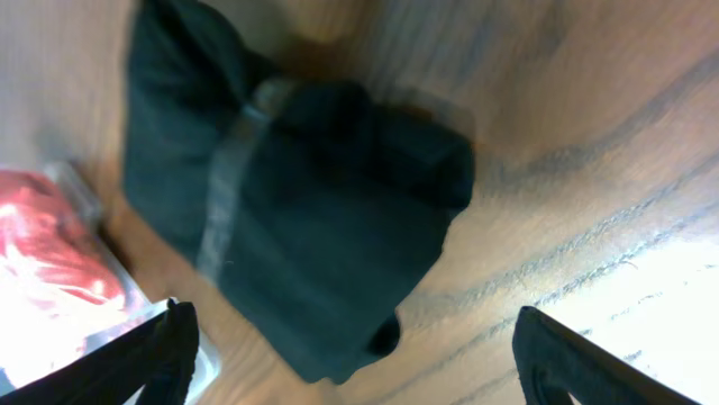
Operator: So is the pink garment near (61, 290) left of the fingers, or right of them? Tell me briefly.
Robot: Left, no doubt.
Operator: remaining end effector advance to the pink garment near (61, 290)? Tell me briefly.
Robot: About 147 millimeters, forward only.
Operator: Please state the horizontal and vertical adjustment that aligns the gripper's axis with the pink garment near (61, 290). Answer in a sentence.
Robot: You'd move 225 millimeters to the left and 104 millimeters down.
